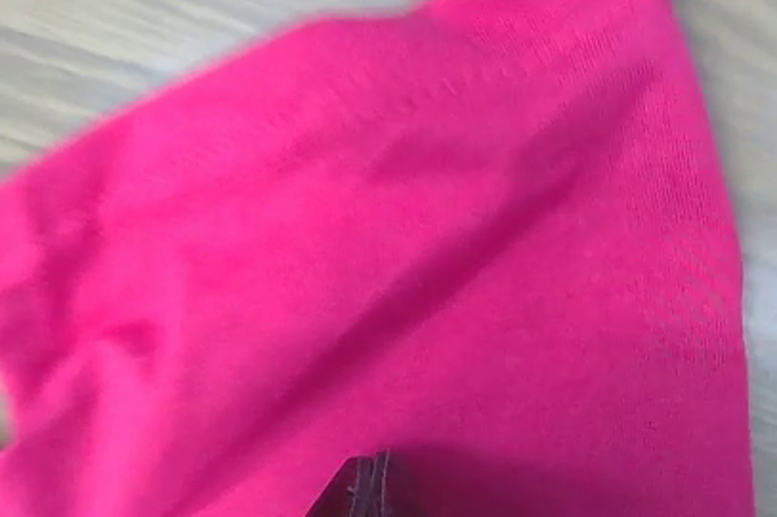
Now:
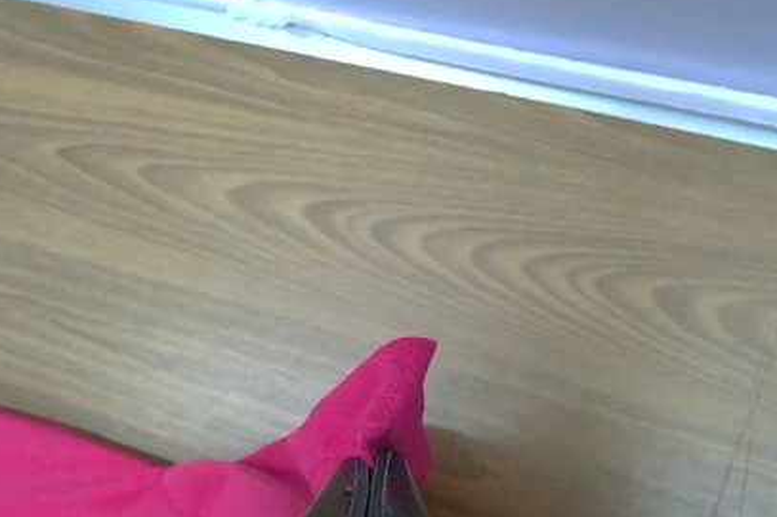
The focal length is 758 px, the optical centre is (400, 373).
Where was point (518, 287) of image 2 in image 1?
[717, 2]
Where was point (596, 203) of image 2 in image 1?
out of view
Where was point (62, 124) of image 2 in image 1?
out of view
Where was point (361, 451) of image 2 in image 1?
moved
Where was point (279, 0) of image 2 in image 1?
out of view
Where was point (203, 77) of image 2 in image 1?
out of view
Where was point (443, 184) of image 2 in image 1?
out of view
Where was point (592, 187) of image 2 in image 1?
out of view
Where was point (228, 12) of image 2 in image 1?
out of view
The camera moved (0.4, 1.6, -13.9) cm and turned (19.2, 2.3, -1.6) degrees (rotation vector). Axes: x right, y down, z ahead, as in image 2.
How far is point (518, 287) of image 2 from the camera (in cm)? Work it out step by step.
Same point in image 1: (717, 2)
Lens distortion: small
Corrected for the turn = (717, 2) rotated by (-19.2, -2.3, 1.6) degrees = (660, 292)
Disparity in x = 660 - 518 = 142 px
Pixels from centre = 660 - 400 = 260 px
Depth = (focal length × move right - pixels from centre × move ahead) / disparity = (758 × 0.4 - 260 × (-13.9)) / 142 = (303.2 - (-3614)) / 142 = 3917.2 / 142 = 27.6 cm
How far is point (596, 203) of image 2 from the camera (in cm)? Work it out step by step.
Same point in image 1: out of view, so can't triangulate
Estimated depth ≈ 27.2 cm
